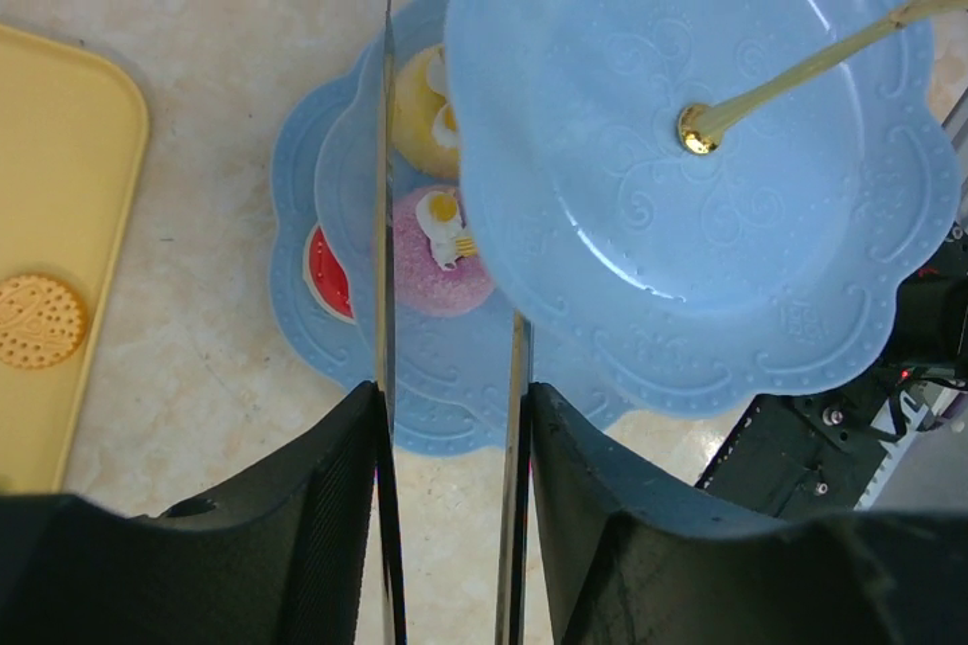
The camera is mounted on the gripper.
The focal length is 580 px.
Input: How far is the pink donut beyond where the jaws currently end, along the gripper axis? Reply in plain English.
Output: The approach-axis offset between the TCP and the pink donut is 8.7 centimetres.
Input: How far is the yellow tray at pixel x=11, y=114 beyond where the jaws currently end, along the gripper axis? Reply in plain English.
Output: The approach-axis offset between the TCP and the yellow tray is 19.1 centimetres.
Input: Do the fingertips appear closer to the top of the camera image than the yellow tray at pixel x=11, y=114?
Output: No.
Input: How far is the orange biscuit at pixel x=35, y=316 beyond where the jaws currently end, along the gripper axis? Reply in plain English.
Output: The approach-axis offset between the TCP and the orange biscuit at pixel x=35, y=316 is 10.8 centimetres.
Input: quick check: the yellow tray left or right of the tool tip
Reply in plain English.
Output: To grasp the yellow tray, the jaws have to slide left.
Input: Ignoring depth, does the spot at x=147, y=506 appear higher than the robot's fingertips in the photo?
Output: No.
